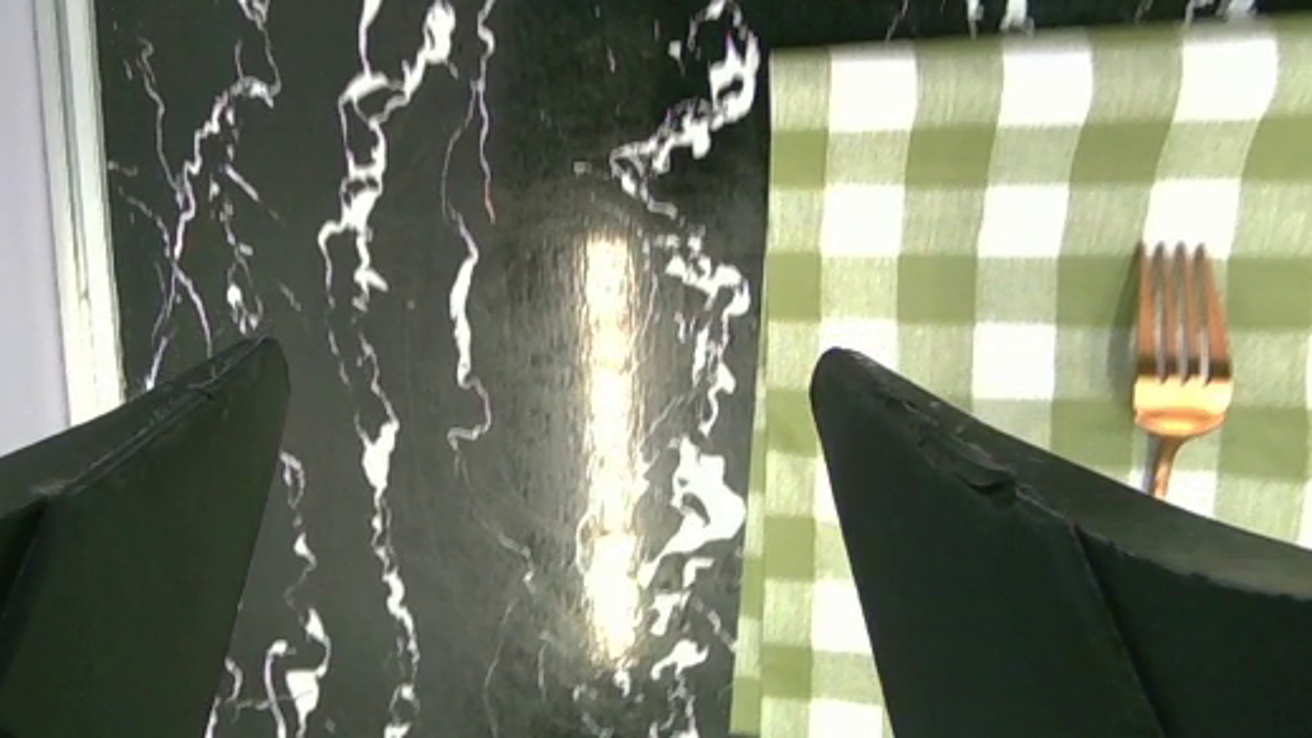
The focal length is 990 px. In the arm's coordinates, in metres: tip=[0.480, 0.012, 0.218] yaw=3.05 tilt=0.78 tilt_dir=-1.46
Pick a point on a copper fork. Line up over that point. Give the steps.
Copper fork: at (1184, 365)
Spot straight below the gripper: (669, 240)
Offset right in the picture ≈ 0.163 m
Offset up in the picture ≈ -0.032 m
Picture right, in the arm's axes = (cos(yaw), sin(yaw)) = (cos(3.05), sin(3.05)) = (-0.996, 0.091)
Picture up, in the arm's axes = (-sin(yaw), cos(yaw)) = (-0.091, -0.996)
Move = offset right × picture right + offset up × picture up = 0.163 × (-0.996, 0.091) + (-0.032) × (-0.091, -0.996) = (-0.159, 0.047) m
Goal = tip + move = (0.480, 0.012) + (-0.159, 0.047) = (0.321, 0.059) m
Length of the move = √((-0.159)² + 0.047²) = 0.166 m
Already lined up (within 0.02 m)? 0.166 ≥ 0.02, so no
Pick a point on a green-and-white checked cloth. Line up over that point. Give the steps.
Green-and-white checked cloth: at (971, 188)
Spot straight below the gripper: (669, 240)
Offset right in the picture ≈ 0.097 m
Offset up in the picture ≈ 0.021 m
Picture right, in the arm's axes = (cos(yaw), sin(yaw)) = (cos(3.05), sin(3.05)) = (-0.996, 0.091)
Picture up, in the arm's axes = (-sin(yaw), cos(yaw)) = (-0.091, -0.996)
Move = offset right × picture right + offset up × picture up = 0.097 × (-0.996, 0.091) + 0.021 × (-0.091, -0.996) = (-0.099, -0.012) m
Goal = tip + move = (0.480, 0.012) + (-0.099, -0.012) = (0.381, 0.000) m
Length of the move = √((-0.099)² + (-0.012)²) = 0.100 m
Already lined up (within 0.02 m)? 0.100 ≥ 0.02, so no
